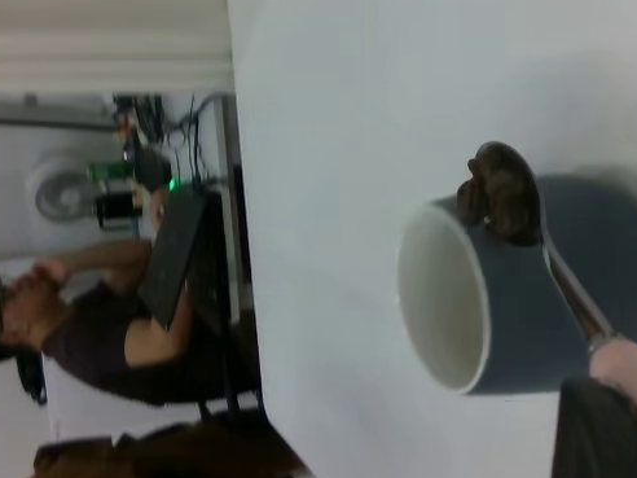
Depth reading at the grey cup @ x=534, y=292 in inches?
I'd say 11.3 inches.
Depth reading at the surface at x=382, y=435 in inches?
I'd say 24.7 inches.
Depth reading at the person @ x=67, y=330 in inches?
I'd say 76.6 inches.
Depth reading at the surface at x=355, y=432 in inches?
I'd say 26.9 inches.
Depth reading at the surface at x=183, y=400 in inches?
I'd say 74.6 inches.
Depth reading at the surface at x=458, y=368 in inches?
I'd say 12.7 inches.
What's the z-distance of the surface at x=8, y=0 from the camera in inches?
Estimated at 32.6 inches.
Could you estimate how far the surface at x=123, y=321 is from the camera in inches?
Roughly 75.2 inches.
